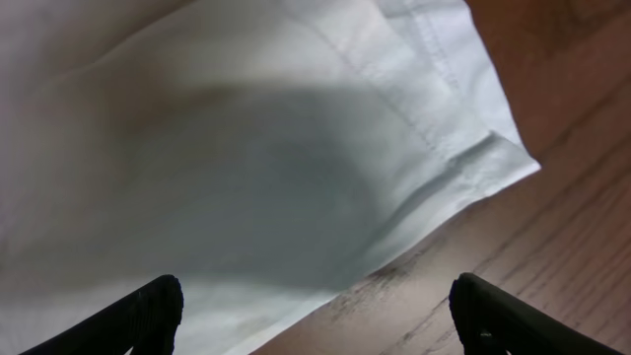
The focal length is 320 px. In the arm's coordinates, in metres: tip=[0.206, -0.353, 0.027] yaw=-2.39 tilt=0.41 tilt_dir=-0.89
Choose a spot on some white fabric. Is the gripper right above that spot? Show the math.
White fabric: pixel (246, 146)
Spot straight below the gripper: (312, 257)
Gap right in the picture ≈ -0.026 m
Gap up in the picture ≈ 0.045 m
Picture right, in the arm's axes = (cos(yaw), sin(yaw)) = (cos(-2.39), sin(-2.39)) = (-0.731, -0.683)
Picture up, in the arm's axes = (-sin(yaw), cos(yaw)) = (0.683, -0.731)
Move = gap right × picture right + gap up × picture up = -0.026 × (-0.731, -0.683) + 0.045 × (0.683, -0.731) = (0.050, -0.015) m
Target = tip + move = (0.206, -0.353) + (0.050, -0.015) = (0.256, -0.368) m
Distance to move = √(0.050² + (-0.015)²) = 0.052 m
Lined up (within 0.02 m)? 0.052 ≥ 0.02, so no
